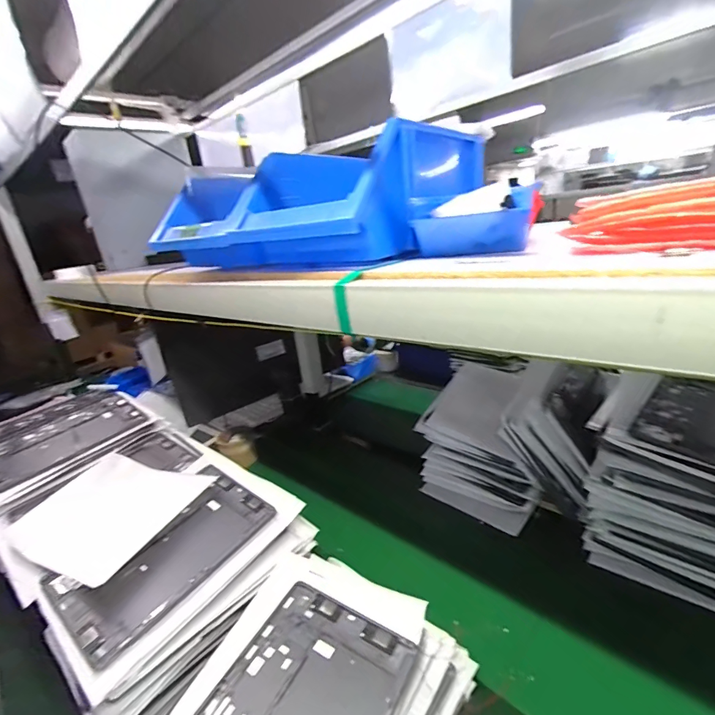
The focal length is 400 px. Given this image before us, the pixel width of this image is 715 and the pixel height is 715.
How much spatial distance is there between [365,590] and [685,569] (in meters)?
0.403

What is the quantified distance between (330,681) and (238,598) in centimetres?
15.6

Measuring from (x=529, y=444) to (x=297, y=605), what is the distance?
1.321 feet

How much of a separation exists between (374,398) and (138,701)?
2.680 ft

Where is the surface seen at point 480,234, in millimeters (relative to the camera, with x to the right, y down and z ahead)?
(126, -126, 406)

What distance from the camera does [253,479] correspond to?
0.652 meters

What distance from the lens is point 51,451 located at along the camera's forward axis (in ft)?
2.275

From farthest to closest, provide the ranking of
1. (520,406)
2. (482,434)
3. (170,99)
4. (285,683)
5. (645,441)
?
(170,99)
(482,434)
(520,406)
(645,441)
(285,683)

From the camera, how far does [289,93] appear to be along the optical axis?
1.249 m

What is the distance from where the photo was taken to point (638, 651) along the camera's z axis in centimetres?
56.7

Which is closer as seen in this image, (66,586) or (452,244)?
(452,244)

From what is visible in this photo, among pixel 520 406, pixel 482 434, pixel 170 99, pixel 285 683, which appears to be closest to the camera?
pixel 285 683

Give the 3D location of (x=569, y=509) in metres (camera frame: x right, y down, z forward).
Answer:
(0.332, 0.237, 0.622)

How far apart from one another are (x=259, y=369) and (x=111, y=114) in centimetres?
105.3

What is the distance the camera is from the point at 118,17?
0.750 m

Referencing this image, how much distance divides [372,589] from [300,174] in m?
0.557

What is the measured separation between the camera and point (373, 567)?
63.3cm

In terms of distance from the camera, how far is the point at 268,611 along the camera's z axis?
46.5 centimetres

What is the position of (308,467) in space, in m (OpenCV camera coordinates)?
(-0.112, 0.253, 0.914)

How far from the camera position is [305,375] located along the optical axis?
43.19 inches

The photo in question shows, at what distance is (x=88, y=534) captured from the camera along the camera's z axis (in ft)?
1.937

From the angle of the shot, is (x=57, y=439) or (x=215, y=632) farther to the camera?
(x=57, y=439)
